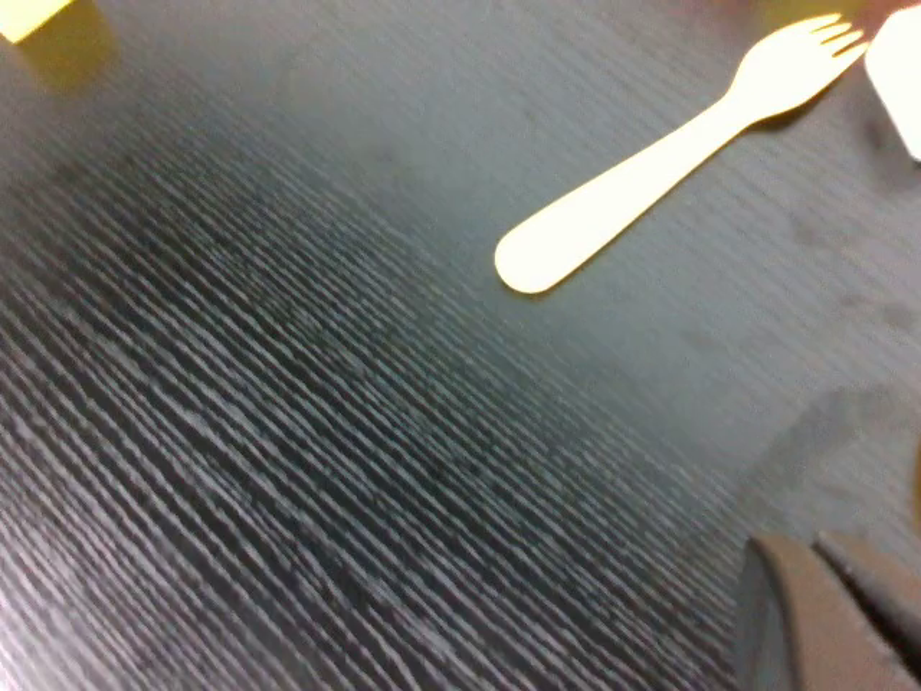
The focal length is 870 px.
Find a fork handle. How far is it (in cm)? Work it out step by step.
Position in the image: (541, 251)
Edge pixels: (502, 279), (741, 108)
Apparent size = √((741 - 502)² + (279 - 108)²) = 294 px
True size ≈ 11.1 cm
Distance = focal length × true size / apparent size = 870 × 11.1 / 294 = 32.8 cm
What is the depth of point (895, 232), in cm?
30.8
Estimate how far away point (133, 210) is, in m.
0.309
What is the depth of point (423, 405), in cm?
28.8
